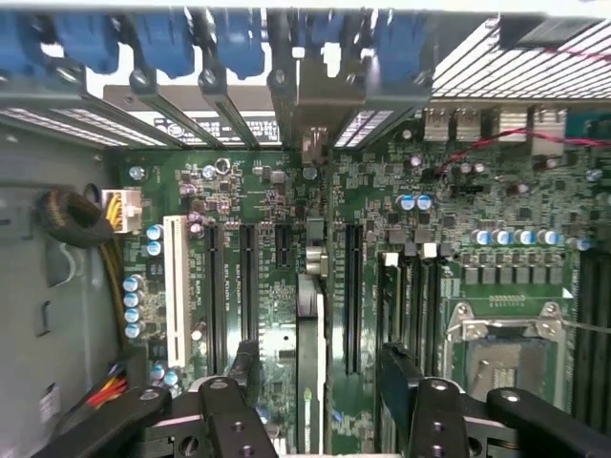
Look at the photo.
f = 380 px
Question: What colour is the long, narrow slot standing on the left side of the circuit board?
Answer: The long slot on the left side of the board is white.

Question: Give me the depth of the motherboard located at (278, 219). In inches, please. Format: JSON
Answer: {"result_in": 8.8}

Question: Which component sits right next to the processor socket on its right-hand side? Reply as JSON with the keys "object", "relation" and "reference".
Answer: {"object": "black memory slots", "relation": "next to", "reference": "processor socket"}

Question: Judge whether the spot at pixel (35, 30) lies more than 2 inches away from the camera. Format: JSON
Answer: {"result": true}

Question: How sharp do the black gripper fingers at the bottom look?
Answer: Slightly blurry and out of focus.

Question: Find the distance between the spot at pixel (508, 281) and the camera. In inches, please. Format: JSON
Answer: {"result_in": 8.7}

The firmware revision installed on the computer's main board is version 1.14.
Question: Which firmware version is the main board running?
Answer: The main board is running firmware version 1.14.

